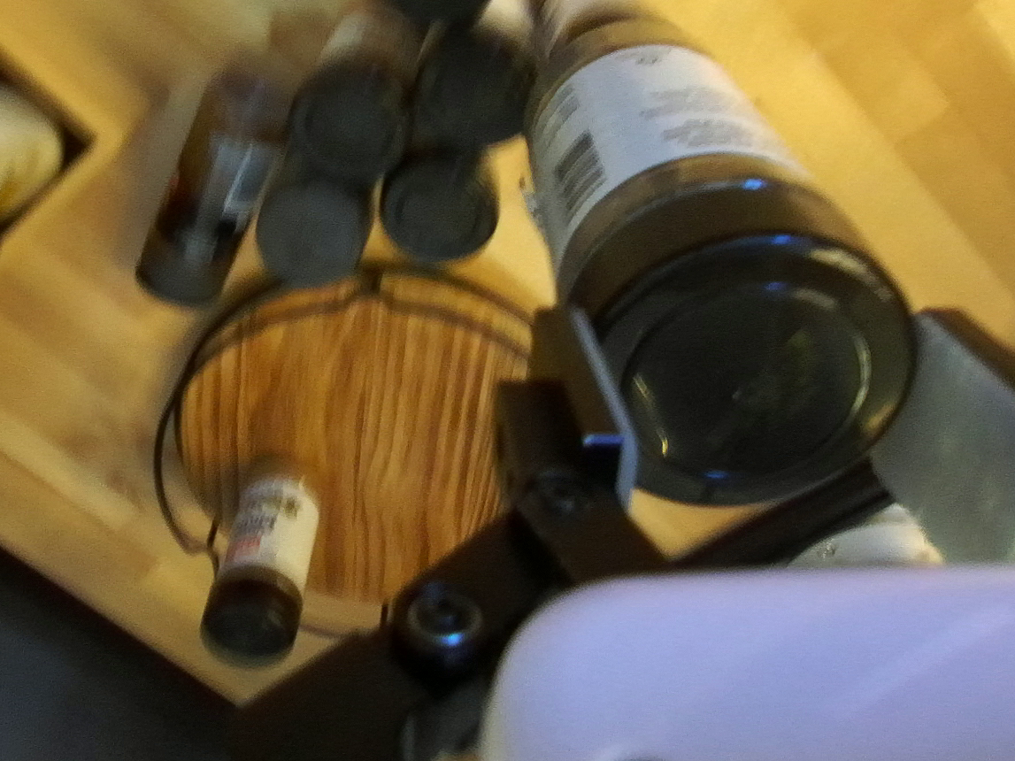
Reading the picture like a line of English text, which of the spice bottle at <254, 606> or the black lid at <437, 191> would you reach first? The spice bottle
If the photo were a map with north at the top, would the black lid be north of the spice bottle at <254, 606>? Yes
If the aim is to nudge the black lid so it ends up nearer the spice bottle at <254, 606>, should the gripper contact the black lid on its left or right side from the camera's perspective? Right
Scrolling through this picture from its lower end, which of the black lid or the spice bottle at <254, 606> do you come across first? The spice bottle
